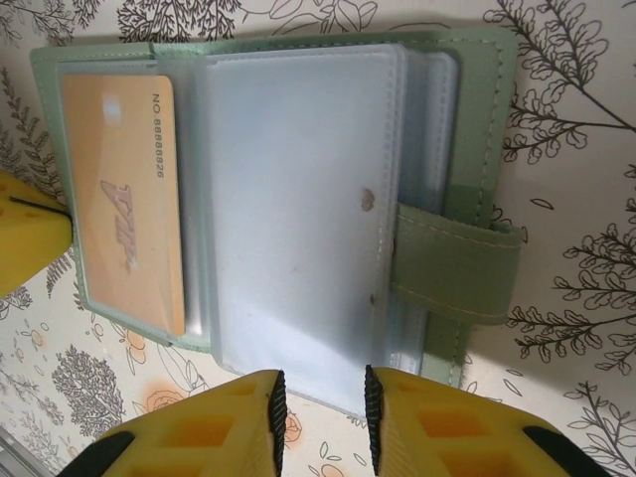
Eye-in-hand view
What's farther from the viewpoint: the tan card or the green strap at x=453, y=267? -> The tan card
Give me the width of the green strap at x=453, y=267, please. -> Approx. 2.8cm
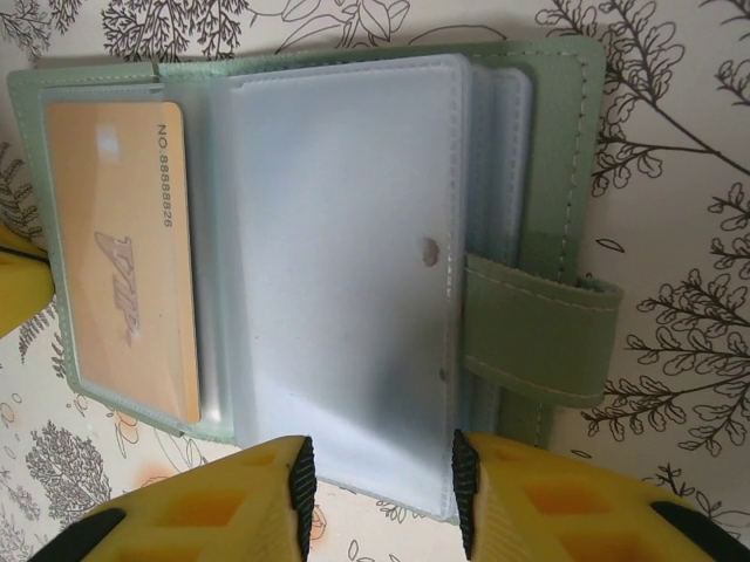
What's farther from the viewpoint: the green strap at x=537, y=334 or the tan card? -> The tan card
